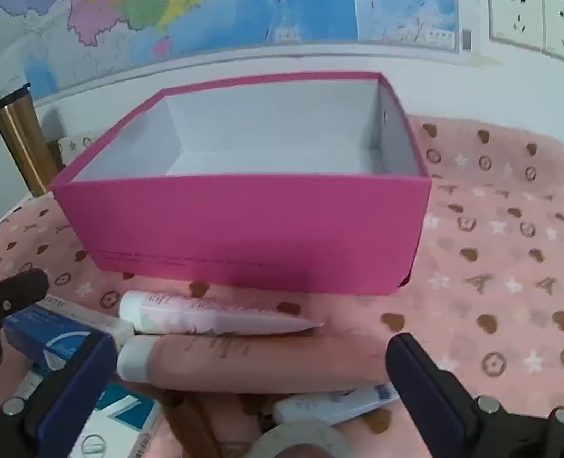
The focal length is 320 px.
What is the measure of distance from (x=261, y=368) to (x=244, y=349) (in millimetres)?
17

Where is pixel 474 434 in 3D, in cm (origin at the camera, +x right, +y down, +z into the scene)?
(4.8, 4.7, 5.5)

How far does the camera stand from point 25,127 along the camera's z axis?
387mm

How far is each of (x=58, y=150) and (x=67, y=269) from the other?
1.160 ft

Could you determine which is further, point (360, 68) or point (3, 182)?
point (3, 182)

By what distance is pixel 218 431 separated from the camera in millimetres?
164

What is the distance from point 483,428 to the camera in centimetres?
5.5

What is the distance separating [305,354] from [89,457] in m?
0.147

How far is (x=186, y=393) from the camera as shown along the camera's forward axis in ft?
0.570

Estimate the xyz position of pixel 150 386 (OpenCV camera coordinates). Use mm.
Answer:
(-83, 103, 180)

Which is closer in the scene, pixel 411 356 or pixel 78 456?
pixel 411 356

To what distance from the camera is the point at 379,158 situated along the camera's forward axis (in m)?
0.387

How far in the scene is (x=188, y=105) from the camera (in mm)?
406

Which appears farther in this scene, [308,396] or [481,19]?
[481,19]

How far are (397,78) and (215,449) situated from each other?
0.427 m

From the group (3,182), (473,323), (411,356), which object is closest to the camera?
(411,356)

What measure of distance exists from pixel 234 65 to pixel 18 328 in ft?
1.309

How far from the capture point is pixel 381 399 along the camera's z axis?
6.43 inches

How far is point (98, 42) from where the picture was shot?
1.311 feet

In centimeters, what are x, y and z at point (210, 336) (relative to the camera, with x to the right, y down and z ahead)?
(-4.5, 6.9, 19.4)

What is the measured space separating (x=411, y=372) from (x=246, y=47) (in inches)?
16.54

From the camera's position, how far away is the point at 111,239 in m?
0.250

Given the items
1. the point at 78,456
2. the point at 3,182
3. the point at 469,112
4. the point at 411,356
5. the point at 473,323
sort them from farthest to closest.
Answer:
the point at 3,182 → the point at 469,112 → the point at 473,323 → the point at 78,456 → the point at 411,356
